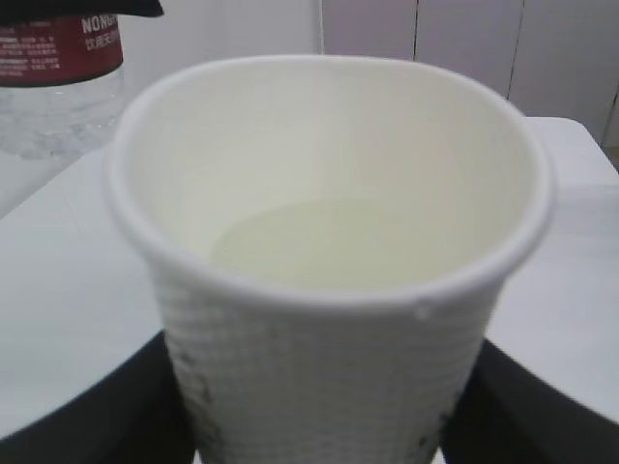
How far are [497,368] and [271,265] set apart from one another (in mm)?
67

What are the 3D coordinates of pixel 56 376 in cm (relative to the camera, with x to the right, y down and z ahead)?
(-16.1, 10.2, 30.7)

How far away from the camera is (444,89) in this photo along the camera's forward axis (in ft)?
0.355

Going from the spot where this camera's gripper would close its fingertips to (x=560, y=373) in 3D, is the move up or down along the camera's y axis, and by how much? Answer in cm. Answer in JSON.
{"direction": "down", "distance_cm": 6.1}

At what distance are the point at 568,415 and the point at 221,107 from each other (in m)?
0.091

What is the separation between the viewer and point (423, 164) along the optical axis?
4.62 inches

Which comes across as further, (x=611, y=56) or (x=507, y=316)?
(x=611, y=56)

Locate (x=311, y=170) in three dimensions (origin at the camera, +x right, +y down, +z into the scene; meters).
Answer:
(0.001, -0.012, 0.130)

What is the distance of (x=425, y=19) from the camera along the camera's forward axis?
6.113ft

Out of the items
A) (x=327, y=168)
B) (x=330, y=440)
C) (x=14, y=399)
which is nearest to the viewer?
(x=330, y=440)

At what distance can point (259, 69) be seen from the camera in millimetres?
115

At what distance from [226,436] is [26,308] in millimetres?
345

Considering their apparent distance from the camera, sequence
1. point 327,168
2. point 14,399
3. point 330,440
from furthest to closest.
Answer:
point 14,399
point 327,168
point 330,440

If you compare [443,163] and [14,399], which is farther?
[14,399]

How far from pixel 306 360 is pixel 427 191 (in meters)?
0.066

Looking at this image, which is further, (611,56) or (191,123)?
(611,56)

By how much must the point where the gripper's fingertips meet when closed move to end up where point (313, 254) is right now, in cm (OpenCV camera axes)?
(-0.1, -2.1, 1.6)

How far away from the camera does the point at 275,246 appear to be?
134 millimetres

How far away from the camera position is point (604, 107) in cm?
181.4

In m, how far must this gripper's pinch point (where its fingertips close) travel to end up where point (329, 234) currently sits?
0.030

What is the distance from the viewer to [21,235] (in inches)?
17.72

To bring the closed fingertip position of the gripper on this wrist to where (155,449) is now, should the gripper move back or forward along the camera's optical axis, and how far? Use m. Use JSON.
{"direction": "back", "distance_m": 0.037}

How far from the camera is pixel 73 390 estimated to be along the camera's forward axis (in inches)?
11.70

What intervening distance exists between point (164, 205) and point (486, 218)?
68mm

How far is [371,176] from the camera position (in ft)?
0.417

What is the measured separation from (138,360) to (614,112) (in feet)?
6.985

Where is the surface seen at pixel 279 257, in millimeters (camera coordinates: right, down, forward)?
(-9, 12, 135)
